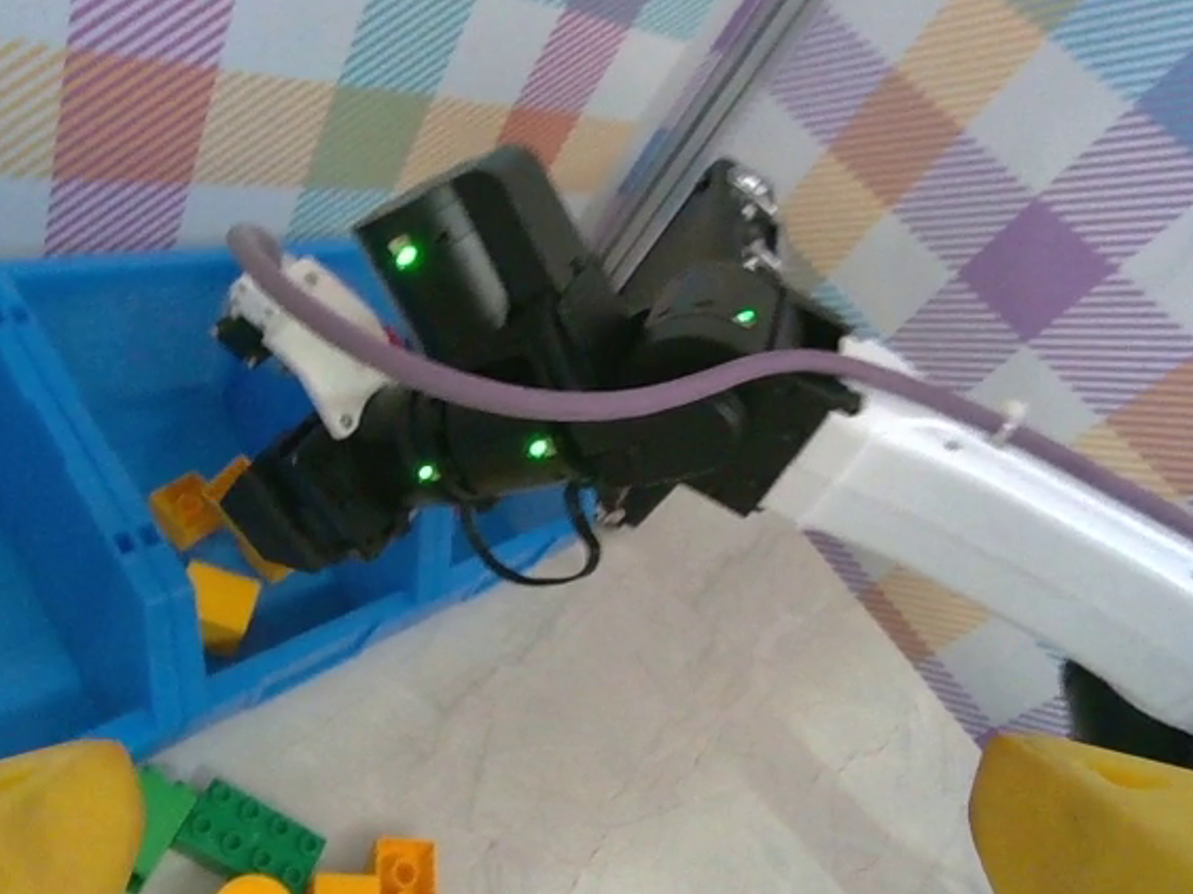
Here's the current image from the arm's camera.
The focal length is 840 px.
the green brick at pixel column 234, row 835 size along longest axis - 0.06 m.
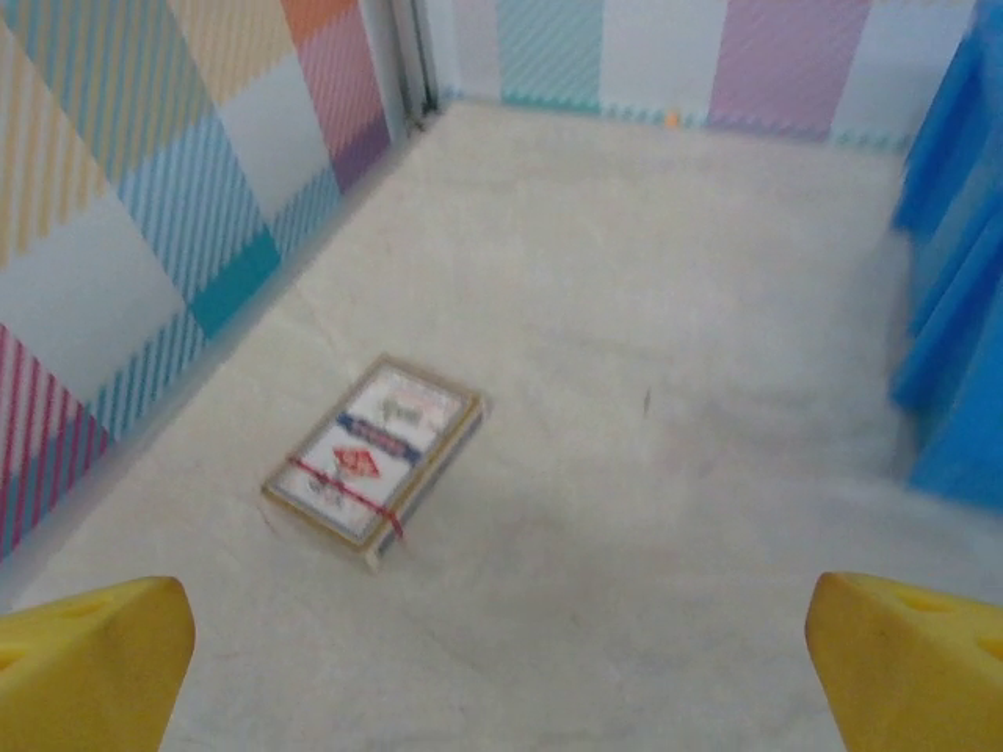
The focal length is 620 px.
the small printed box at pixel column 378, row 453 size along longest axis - 0.09 m.
